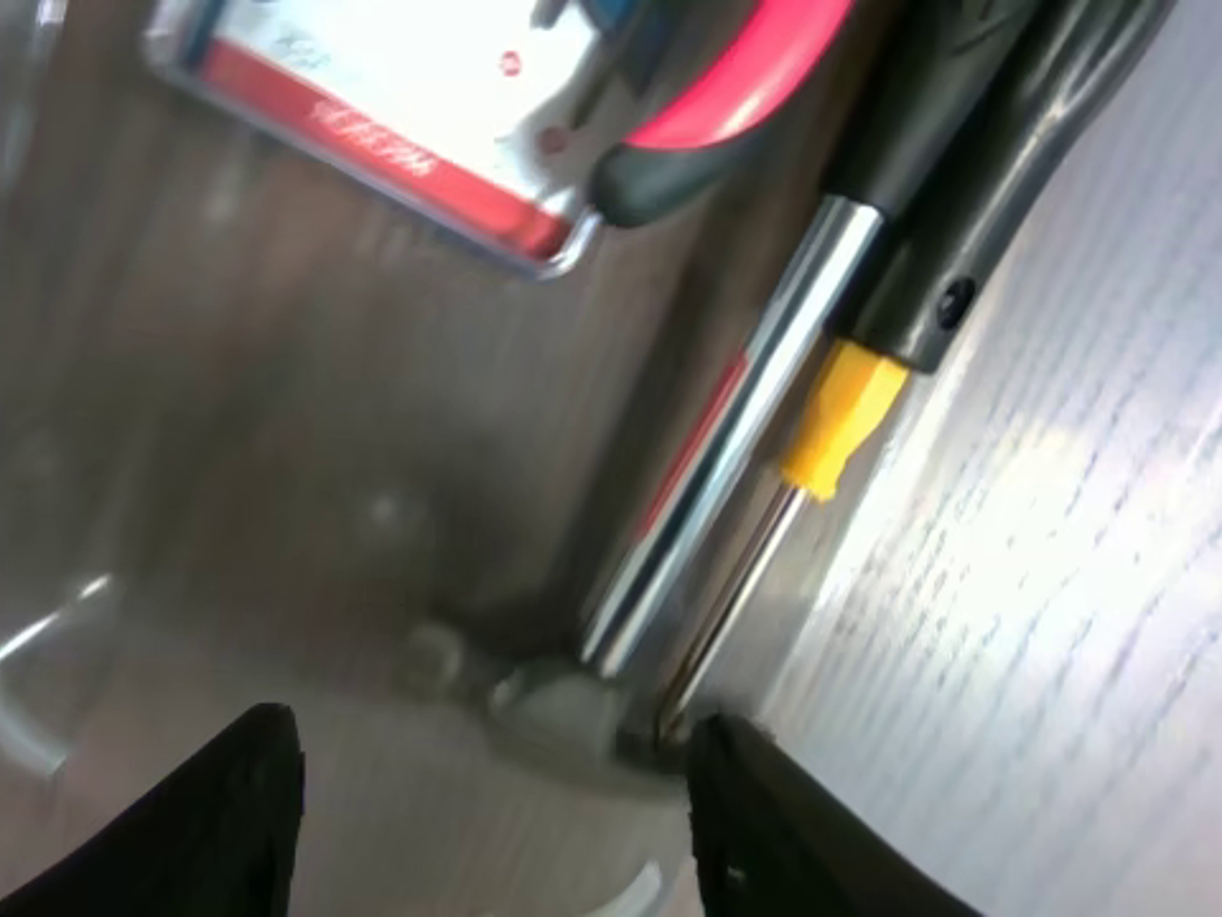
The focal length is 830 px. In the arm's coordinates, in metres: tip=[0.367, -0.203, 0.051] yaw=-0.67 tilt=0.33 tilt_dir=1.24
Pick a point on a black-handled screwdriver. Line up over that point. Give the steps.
Black-handled screwdriver: at (1085, 42)
Going straight down, the gripper lands at: (530, 594)
Gap right in the picture ≈ 0.074 m
Gap up in the picture ≈ 0.088 m
Picture right, in the arm's axes = (cos(yaw), sin(yaw)) = (cos(-0.67), sin(-0.67)) = (0.784, -0.621)
Picture up, in the arm's axes = (-sin(yaw), cos(yaw)) = (0.621, 0.784)
Move = gap right × picture right + gap up × picture up = 0.074 × (0.784, -0.621) + 0.088 × (0.621, 0.784) = (0.113, 0.023) m
Goal = tip + move = (0.367, -0.203) + (0.113, 0.023) = (0.480, -0.180) m
Distance to move = √(0.113² + 0.023²) = 0.115 m
Lined up before moving (within 0.02 m)? 0.115 ≥ 0.02, so no
